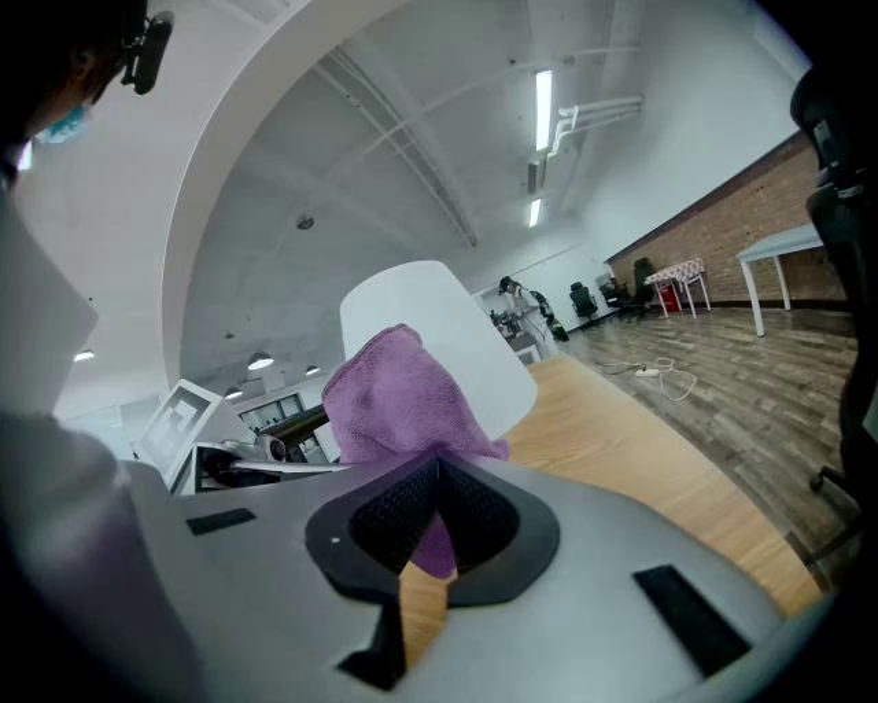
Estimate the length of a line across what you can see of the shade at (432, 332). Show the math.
Real span ~ 20.1 cm
Opposite edges: (354, 288), (535, 390)
Span in pixels = sqrt((535 - 354)**2 + (390 - 288)**2) = 208 px
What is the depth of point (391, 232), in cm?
396.7
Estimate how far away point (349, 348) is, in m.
0.203
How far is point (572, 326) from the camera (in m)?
5.189
